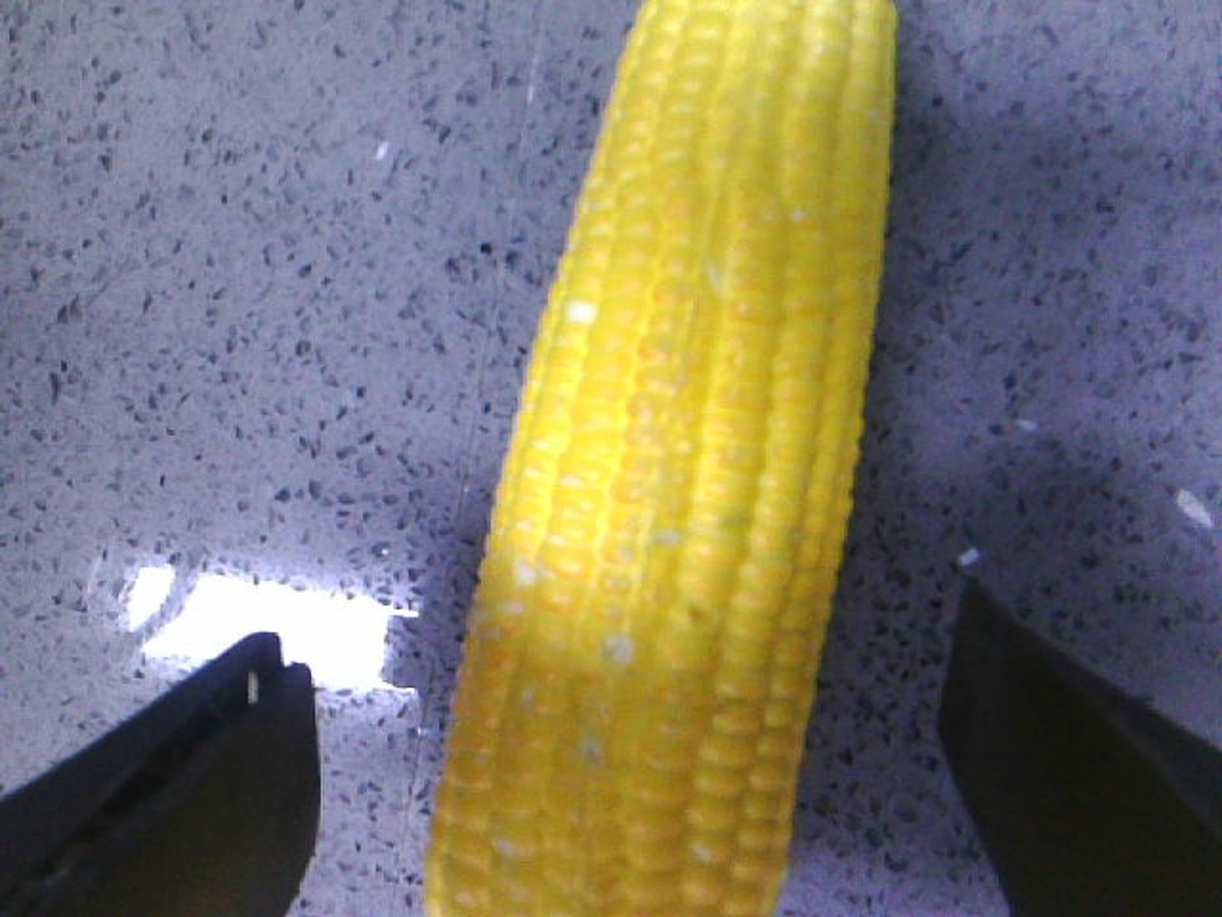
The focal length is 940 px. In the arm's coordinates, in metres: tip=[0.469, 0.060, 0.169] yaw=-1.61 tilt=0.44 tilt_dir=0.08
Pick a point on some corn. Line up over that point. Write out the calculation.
Corn: pixel (652, 612)
Spot straight below the gripper: (630, 690)
Gap right in the image ≈ 0.004 m
Gap up in the image ≈ 0.010 m
Image right, in the arm's axes = (cos(yaw), sin(yaw)) = (cos(-1.61), sin(-1.61)) = (-0.039, -0.999)
Image up, in the arm's axes = (-sin(yaw), cos(yaw)) = (0.999, -0.039)
Move = gap right × image right + gap up × image up = 0.004 × (-0.039, -0.999) + 0.010 × (0.999, -0.039) = (0.010, -0.004) m
Target = tip + move = (0.469, 0.060) + (0.010, -0.004) = (0.479, 0.056) m
Length of the move = √(0.010² + (-0.004)²) = 0.011 m
Lined up before the move (within 0.02 m)? 0.011 < 0.02, so yes
